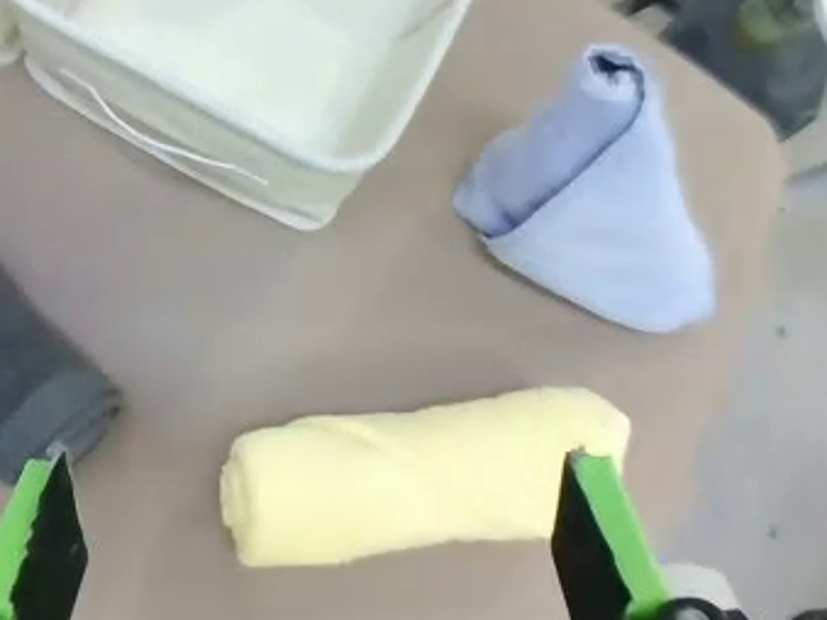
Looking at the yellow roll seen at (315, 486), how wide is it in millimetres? My estimate is 77 mm.
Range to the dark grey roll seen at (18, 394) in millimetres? Depth: 431 mm.
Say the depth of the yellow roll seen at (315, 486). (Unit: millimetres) Its depth is about 450 mm.
